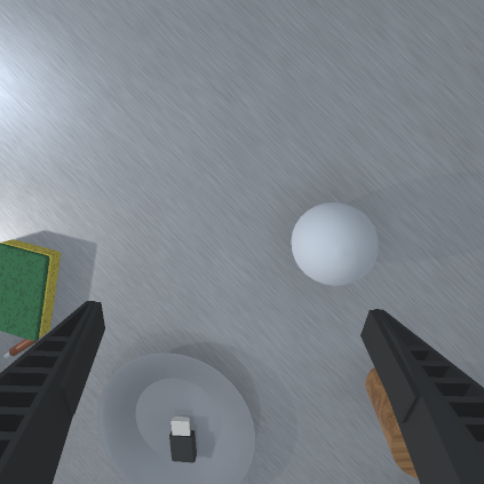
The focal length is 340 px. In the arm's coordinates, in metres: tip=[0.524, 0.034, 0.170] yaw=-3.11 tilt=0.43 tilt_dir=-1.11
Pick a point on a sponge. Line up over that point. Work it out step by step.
Sponge: at (22, 288)
Spot straight below the gripper: (261, 225)
Offset right in the image ≈ -0.232 m
Offset up in the image ≈ -0.075 m
Image right, in the arm's axes = (cos(yaw), sin(yaw)) = (cos(-3.11), sin(-3.11)) = (-1.000, -0.032)
Image up, in the arm's axes = (-sin(yaw), cos(yaw)) = (0.032, -1.000)
Move = offset right × image right + offset up × image up = -0.232 × (-1.000, -0.032) + (-0.075) × (0.032, -1.000) = (0.230, 0.082) m
New position = tip + move = (0.524, 0.034) + (0.230, 0.082) = (0.754, 0.116) m
Distance to move = √(0.230² + 0.082²) = 0.244 m
Lined up before the move (within 0.02 m)? 0.244 ≥ 0.02, so no
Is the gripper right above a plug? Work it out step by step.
Plug: at (182, 441)
Spot straight below the gripper: (261, 225)
Offset right in the image ≈ -0.066 m
Offset up in the image ≈ -0.220 m
Image right, in the arm's axes = (cos(yaw), sin(yaw)) = (cos(-3.11), sin(-3.11)) = (-1.000, -0.032)
Image up, in the arm's axes = (-sin(yaw), cos(yaw)) = (0.032, -1.000)
Move = offset right × image right + offset up × image up = -0.066 × (-1.000, -0.032) + (-0.220) × (0.032, -1.000) = (0.059, 0.222) m
New position = tip + move = (0.524, 0.034) + (0.059, 0.222) = (0.583, 0.256) m
Distance to move = √(0.059² + 0.222²) = 0.230 m
Lined up (within 0.02 m)? 0.230 ≥ 0.02, so no
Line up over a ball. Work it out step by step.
Ball: at (334, 244)
Spot straight below the gripper: (261, 225)
Offset right in the image ≈ 0.056 m
Offset up in the image ≈ 0.000 m
Image right, in the arm's axes = (cos(yaw), sin(yaw)) = (cos(-3.11), sin(-3.11)) = (-1.000, -0.032)
Image up, in the arm's axes = (-sin(yaw), cos(yaw)) = (0.032, -1.000)
Move = offset right × image right + offset up × image up = 0.056 × (-1.000, -0.032) + 0.000 × (0.032, -1.000) = (-0.056, -0.002) m
New position = tip + move = (0.524, 0.034) + (-0.056, -0.002) = (0.468, 0.032) m
Distance to move = √((-0.056)² + (-0.002)²) = 0.056 m
Lined up before the move (within 0.02 m)? 0.056 ≥ 0.02, so no
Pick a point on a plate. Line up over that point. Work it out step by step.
Plate: at (151, 412)
Spot straight below the gripper: (261, 225)
Offset right in the image ≈ -0.102 m
Offset up in the image ≈ -0.203 m
Image right, in the arm's axes = (cos(yaw), sin(yaw)) = (cos(-3.11), sin(-3.11)) = (-1.000, -0.032)
Image up, in the arm's axes = (-sin(yaw), cos(yaw)) = (0.032, -1.000)
Move = offset right × image right + offset up × image up = -0.102 × (-1.000, -0.032) + (-0.203) × (0.032, -1.000) = (0.096, 0.206) m
New position = tip + move = (0.524, 0.034) + (0.096, 0.206) = (0.620, 0.240) m
Distance to move = √(0.096² + 0.206²) = 0.227 m
Lined up before the move (within 0.02 m)? 0.227 ≥ 0.02, so no
